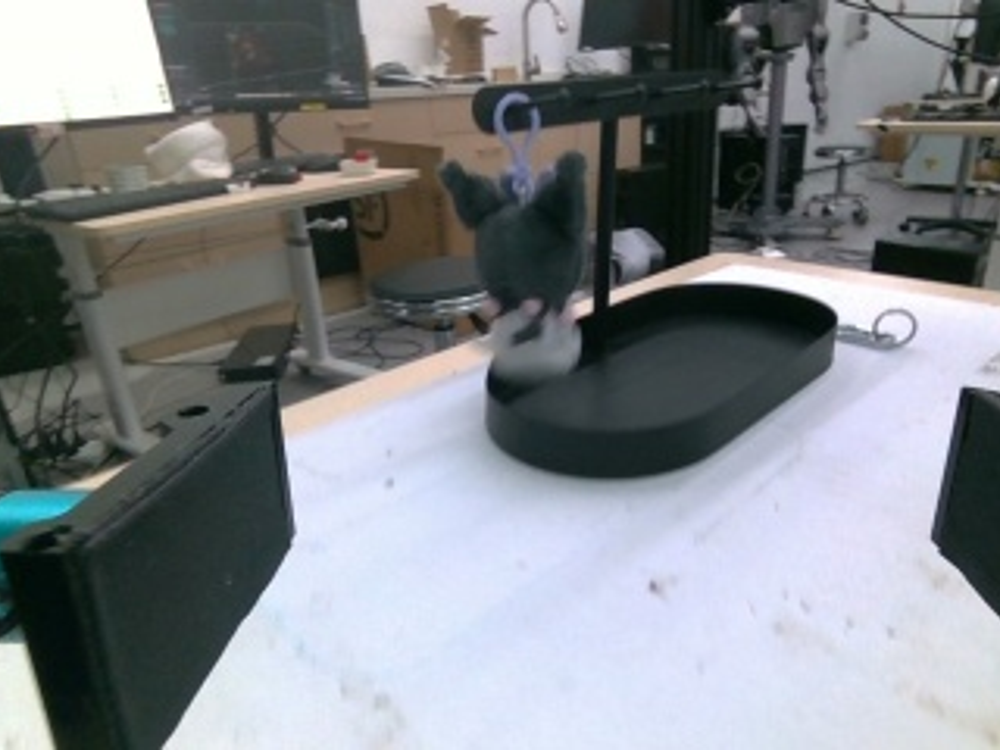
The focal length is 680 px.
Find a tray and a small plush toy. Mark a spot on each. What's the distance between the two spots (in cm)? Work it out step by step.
Tray: at (701, 351), depth ≈ 51.8 cm
Small plush toy: at (523, 217), depth ≈ 37.9 cm
Difference across the image ≈ 14.9 cm
Depth difference = 51.8 − 37.9 = 13.9 cm
Distance = √(difference across the image² + depth difference²) = √(14.9² + 13.9²) = 20.4 cm
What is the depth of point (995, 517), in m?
0.085
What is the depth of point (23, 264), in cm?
219.9
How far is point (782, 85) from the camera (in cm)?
343.1
